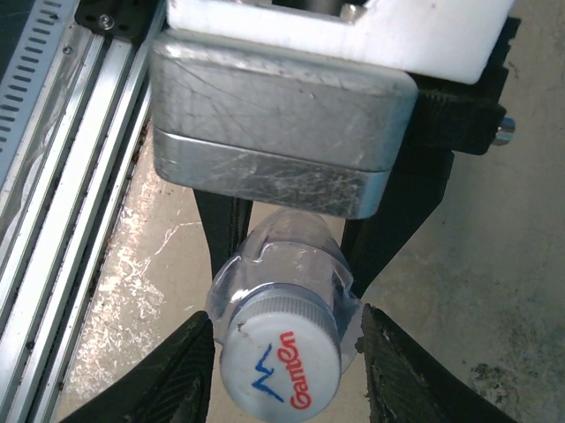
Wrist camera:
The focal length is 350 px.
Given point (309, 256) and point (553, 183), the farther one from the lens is point (553, 183).
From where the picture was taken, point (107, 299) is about 12.8 inches away.
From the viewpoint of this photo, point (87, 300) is 12.8 inches away.
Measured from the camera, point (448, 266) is 13.9 inches away.
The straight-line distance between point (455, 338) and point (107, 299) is 13.5 inches.
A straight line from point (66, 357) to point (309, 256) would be 12.5 inches long.
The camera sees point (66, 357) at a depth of 12.5 inches.
